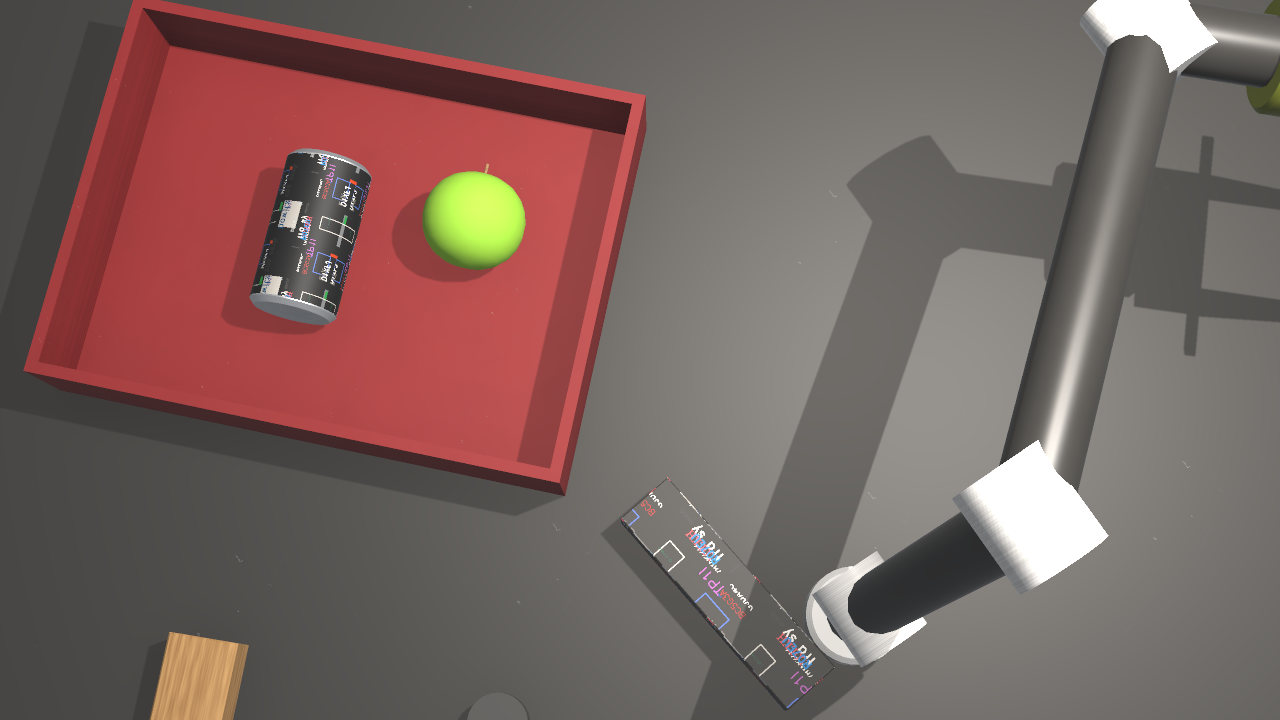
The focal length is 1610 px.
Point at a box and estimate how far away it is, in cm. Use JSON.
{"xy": [727, 594], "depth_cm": 117.4}
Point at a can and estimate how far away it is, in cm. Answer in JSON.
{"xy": [311, 236], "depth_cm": 120.1}
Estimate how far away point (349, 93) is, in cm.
129.3
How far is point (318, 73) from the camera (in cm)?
129.4
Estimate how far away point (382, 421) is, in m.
1.24
